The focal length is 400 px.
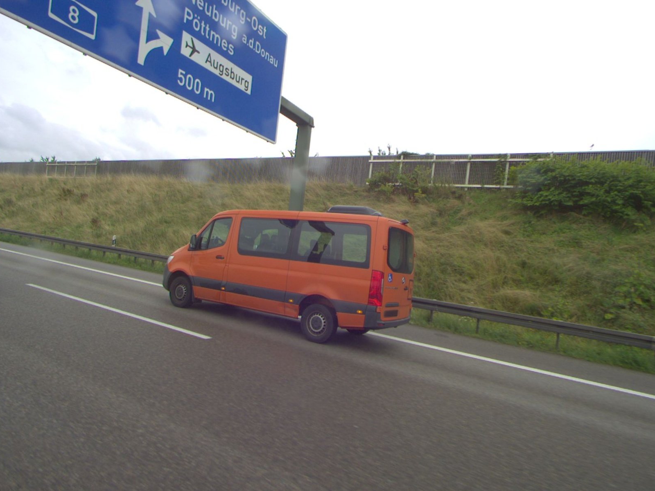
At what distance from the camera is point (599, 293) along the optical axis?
1366 cm

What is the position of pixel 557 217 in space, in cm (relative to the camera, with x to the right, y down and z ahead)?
(1031, -122, 1857)

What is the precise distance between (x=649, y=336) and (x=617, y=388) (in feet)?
21.2

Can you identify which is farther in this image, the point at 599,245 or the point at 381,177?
the point at 381,177

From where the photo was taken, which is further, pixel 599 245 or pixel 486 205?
pixel 486 205

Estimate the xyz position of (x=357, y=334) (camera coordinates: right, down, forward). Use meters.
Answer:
(0.51, 1.46, 6.88)

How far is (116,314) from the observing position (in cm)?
734

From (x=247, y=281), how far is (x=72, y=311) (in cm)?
317

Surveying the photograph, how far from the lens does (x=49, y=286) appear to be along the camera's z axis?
9.53m

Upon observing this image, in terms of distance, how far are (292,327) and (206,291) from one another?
206cm

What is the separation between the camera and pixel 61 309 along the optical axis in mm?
7086

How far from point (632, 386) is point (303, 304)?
6014 mm

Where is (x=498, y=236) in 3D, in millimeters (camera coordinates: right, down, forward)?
(7458, -370, 17924)

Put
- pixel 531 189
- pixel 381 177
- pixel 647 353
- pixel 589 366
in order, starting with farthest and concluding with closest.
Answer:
1. pixel 381 177
2. pixel 531 189
3. pixel 647 353
4. pixel 589 366

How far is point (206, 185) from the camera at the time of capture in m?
32.7

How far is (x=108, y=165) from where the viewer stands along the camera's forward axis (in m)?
41.8

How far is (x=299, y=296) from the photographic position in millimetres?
7472

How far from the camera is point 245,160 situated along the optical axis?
32628mm

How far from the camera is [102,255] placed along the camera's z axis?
2095cm

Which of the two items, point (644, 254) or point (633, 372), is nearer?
point (633, 372)

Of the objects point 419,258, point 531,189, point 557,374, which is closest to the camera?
point 419,258

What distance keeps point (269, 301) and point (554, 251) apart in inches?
524

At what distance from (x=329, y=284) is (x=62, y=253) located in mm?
19994
